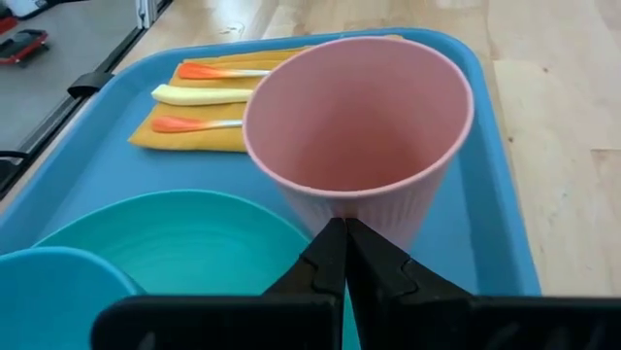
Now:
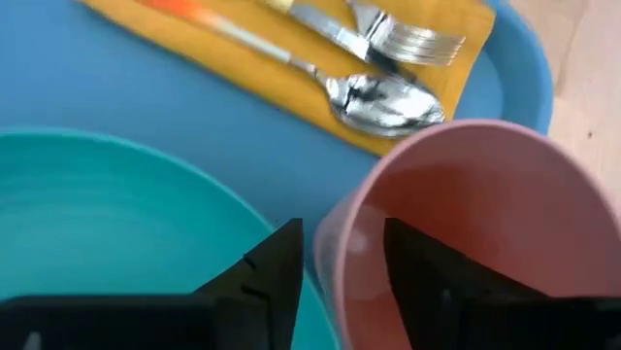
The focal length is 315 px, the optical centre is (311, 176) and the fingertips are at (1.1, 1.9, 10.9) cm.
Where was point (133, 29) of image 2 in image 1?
[169, 148]
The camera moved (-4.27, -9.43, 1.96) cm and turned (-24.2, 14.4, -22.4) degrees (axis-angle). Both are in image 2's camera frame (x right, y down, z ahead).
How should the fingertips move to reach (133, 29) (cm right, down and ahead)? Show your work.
Same point in image 1: (169, 148)
Lens distortion: small
With the camera's turn undone = (169, 148) rotated by (24.2, -14.4, 22.4) degrees = (80, -116)
Disparity in y = -116 - 29 = -145 px
Pixels from centre = -116 - 176 = -292 px
Depth = (focal length * move down - pixels from centre * move ahead) / disparity = (315 * (-9.43) - (-292) * 1.96) / (-145) = (-2970.45 - (-572.32)) / (-145) = -2398.13 / (-145) = 16.5 cm
Right of the camera = (x - centre x) * depth / focal length = (133 - 311) * 16.5 / 315 = -9.3 cm
Down from the camera = (y - centre y) * depth / focal length = (29 - 176) * 16.5 / 315 = -7.7 cm
Offset = (right, down, depth) - fingertips = (-9.3, -7.7, 16.5) - (1.1, 1.9, 10.9) = (-10.4, -9.6, 5.6) cm
Would closing now pinch that exact spot? no
